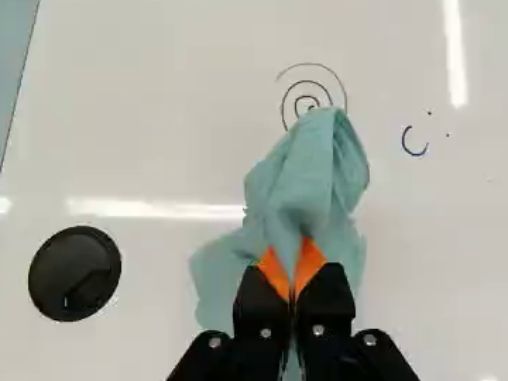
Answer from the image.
Query: 8 in of clearance, enough for the round black cover at pixel column 75, row 274? Yes or no?
Result: yes
Query: Which one is more in the foreground, the crumpled green towel at pixel column 312, row 175 or the black spiral drawing at pixel column 308, row 83?
Result: Looks like the crumpled green towel.
Query: Which is the more distant of the round black cover at pixel column 75, row 274 and the white table at pixel column 179, row 13?
Result: I'd go with the white table.
